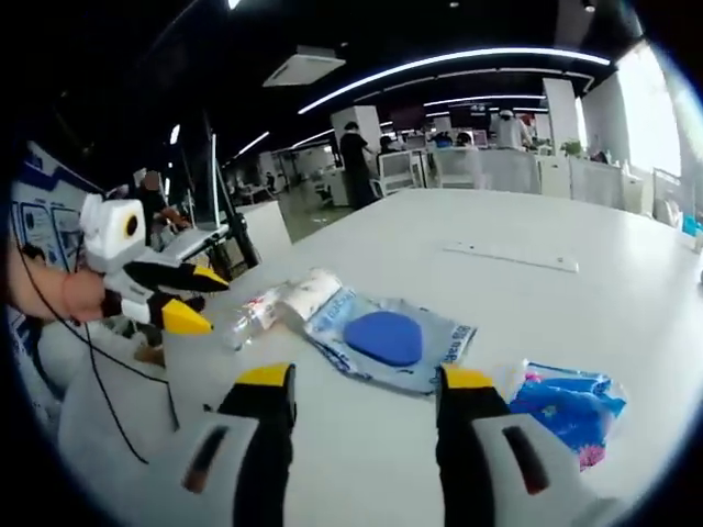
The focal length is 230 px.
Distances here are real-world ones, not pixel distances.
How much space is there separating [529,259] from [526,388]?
316mm

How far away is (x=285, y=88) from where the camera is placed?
125.71 inches

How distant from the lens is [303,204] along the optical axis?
4.932m

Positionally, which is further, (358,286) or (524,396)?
(358,286)

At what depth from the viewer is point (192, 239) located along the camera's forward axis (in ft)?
1.678

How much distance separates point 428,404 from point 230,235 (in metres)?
0.707

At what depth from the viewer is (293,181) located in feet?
17.252

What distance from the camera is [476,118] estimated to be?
7.724ft

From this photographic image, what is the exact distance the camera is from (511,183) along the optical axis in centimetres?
114.4

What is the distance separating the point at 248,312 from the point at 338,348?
15.6 centimetres

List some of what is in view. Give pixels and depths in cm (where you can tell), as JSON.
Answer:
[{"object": "person", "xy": [357, 165], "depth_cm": 339.0}, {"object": "packet", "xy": [567, 402]}, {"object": "pouch", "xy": [386, 335], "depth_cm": 27.9}, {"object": "thin flat strip", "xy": [511, 256], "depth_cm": 38.5}, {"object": "bottle", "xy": [246, 318], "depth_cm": 31.8}]

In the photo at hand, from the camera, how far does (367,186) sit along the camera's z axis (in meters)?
3.497

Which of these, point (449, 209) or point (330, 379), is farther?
point (449, 209)

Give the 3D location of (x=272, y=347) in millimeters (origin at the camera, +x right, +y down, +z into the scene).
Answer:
(-132, 121, 315)

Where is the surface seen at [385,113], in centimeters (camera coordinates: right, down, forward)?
(63.8, -404.7, 508.5)

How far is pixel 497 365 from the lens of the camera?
0.208m

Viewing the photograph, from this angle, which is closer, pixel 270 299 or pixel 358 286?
pixel 270 299

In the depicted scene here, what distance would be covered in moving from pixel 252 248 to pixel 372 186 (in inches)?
103.33
